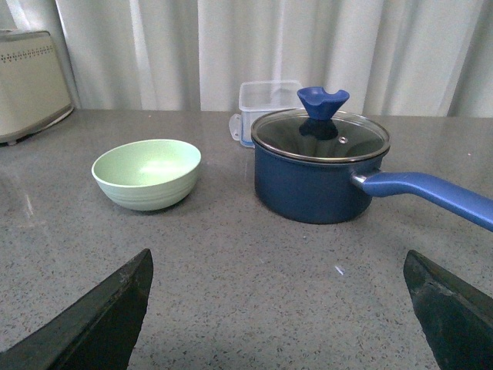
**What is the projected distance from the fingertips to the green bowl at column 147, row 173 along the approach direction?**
12.4 inches

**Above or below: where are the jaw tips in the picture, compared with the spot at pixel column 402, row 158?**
below

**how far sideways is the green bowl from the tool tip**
left 5.9 inches

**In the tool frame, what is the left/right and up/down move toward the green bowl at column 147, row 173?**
left 5.9 inches; down 5.2 inches

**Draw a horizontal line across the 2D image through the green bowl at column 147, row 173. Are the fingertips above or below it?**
below

